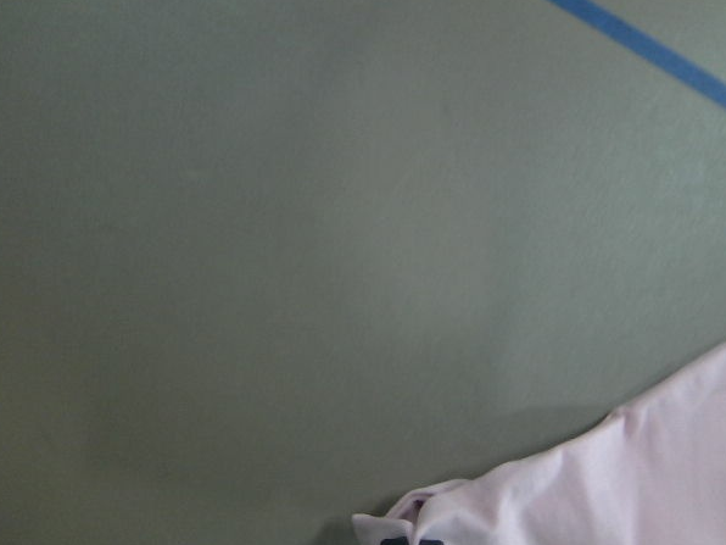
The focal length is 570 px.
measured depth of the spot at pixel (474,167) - 7.4 inches
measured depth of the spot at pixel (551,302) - 7.2 inches
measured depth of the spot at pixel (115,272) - 7.1 inches
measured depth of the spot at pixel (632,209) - 7.6 inches
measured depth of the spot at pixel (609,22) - 8.1 inches
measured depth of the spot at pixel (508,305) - 7.1 inches
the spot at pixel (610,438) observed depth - 7.1 inches
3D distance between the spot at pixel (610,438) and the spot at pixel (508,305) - 2.1 inches
